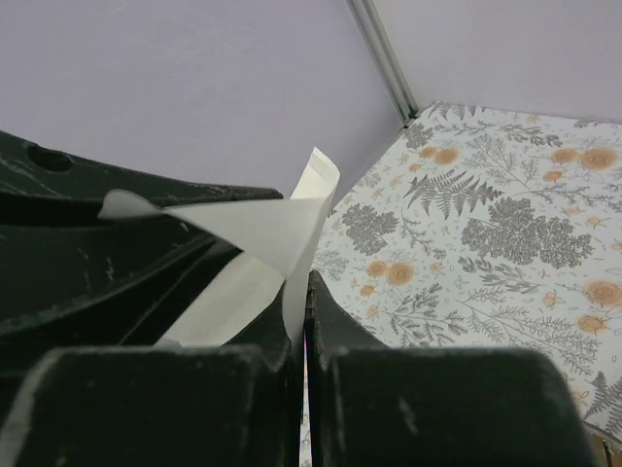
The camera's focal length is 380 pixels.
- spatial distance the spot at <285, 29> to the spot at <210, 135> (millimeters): 215
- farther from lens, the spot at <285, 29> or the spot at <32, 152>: spot at <285, 29>
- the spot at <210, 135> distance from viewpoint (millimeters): 618
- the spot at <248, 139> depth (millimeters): 657
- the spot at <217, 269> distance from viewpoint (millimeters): 130
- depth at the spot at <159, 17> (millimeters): 520
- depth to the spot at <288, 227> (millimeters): 126
